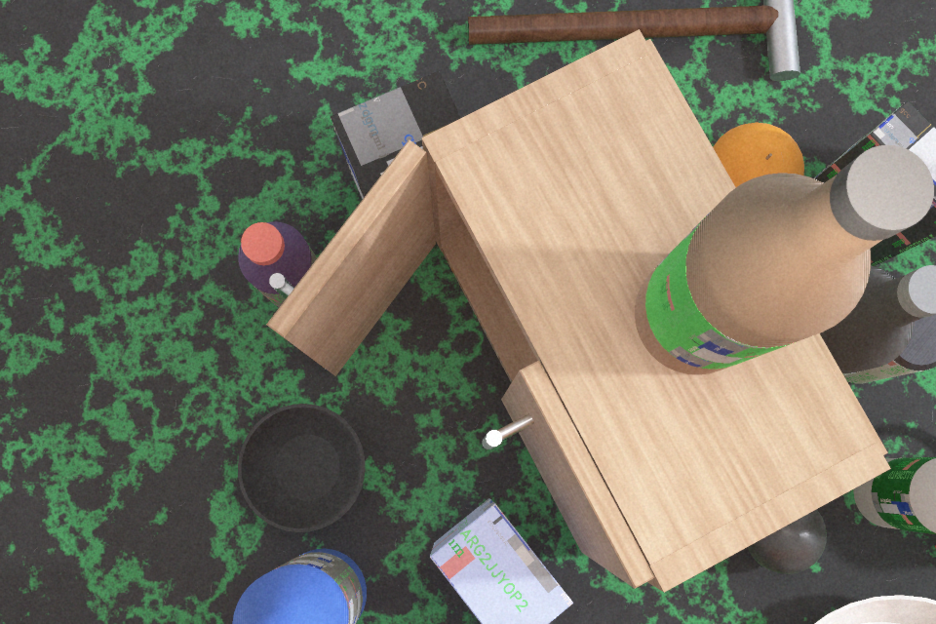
The bottle located at x=274, y=256 closer than 160 cm to the lens? Yes
I'd like to know the distance between the box located at x=497, y=570 and the bottle located at x=274, y=256. (in cm) About 28.2 cm
How far does the hammer located at x=653, y=26 lie from the point of view of this shot, in cm? About 95.9 cm
Range to pixel x=870, y=487, in cm? About 88.6 cm
The box located at x=497, y=570 vs pixel x=396, y=361, which is nearer the lens? The box located at x=497, y=570
Estimate depth: pixel x=459, y=426. (in cm) About 92.7 cm
